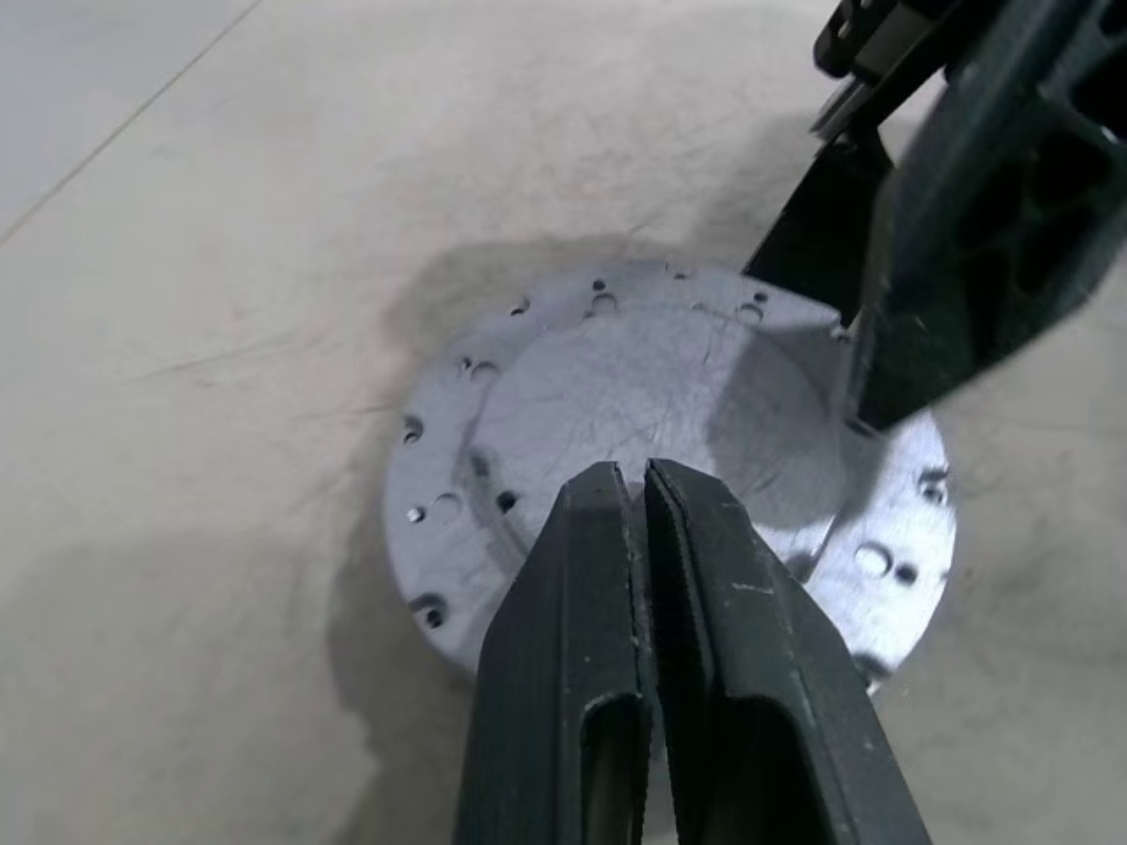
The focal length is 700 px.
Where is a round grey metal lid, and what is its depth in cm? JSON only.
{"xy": [636, 361], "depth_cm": 12.3}
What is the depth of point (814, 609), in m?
0.07
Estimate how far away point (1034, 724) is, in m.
0.10
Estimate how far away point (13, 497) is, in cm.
14.4
